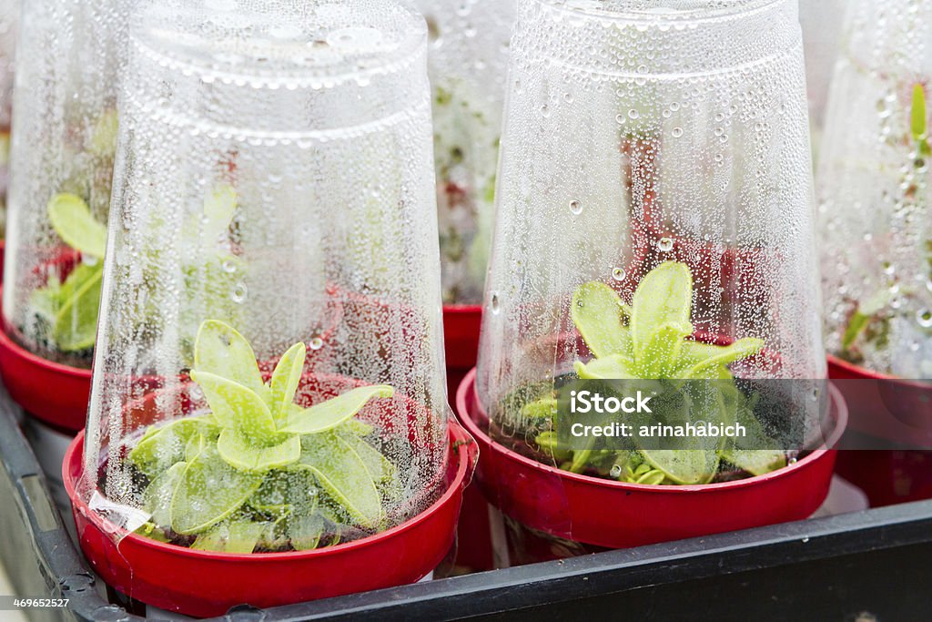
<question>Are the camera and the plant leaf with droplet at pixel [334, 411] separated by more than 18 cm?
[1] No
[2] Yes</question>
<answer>[2] Yes</answer>
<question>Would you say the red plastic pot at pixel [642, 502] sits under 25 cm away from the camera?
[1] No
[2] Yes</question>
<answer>[1] No</answer>
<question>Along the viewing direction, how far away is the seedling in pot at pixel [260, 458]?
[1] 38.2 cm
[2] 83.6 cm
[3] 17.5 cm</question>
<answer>[1] 38.2 cm</answer>
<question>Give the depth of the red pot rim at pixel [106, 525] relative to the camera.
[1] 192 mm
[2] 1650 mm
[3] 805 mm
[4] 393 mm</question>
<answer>[4] 393 mm</answer>
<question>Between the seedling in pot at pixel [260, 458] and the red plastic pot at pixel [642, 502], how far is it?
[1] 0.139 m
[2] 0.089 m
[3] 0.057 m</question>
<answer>[2] 0.089 m</answer>
